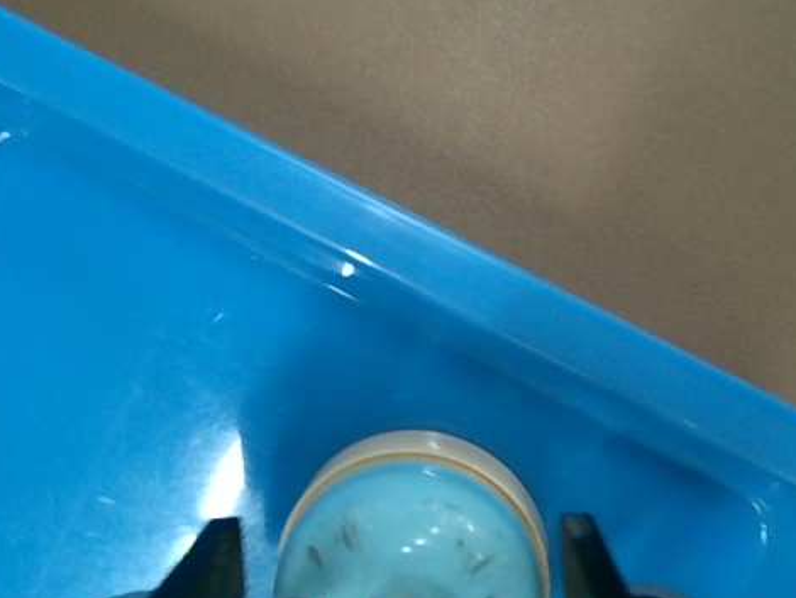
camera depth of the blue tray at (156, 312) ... 16 centimeters
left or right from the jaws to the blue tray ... left
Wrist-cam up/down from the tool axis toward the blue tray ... up
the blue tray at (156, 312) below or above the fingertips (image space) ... above
